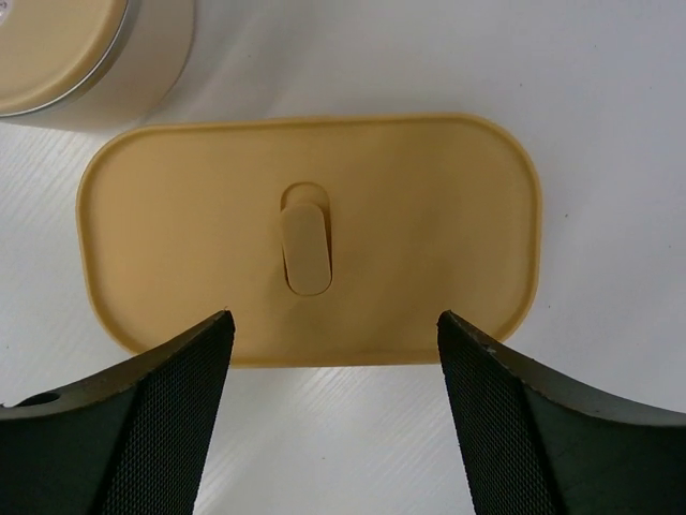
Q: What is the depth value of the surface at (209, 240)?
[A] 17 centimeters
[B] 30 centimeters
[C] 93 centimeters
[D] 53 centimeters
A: [A]
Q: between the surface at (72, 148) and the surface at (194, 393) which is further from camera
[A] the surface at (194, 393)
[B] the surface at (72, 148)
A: [B]
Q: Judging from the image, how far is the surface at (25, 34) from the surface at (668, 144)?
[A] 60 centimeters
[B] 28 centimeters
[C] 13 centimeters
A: [B]
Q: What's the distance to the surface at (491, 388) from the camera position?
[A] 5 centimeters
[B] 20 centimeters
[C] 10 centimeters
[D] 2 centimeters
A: [C]
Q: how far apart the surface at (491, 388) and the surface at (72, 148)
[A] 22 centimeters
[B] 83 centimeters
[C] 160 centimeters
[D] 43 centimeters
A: [A]
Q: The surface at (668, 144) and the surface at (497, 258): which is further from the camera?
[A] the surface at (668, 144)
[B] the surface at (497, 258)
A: [A]
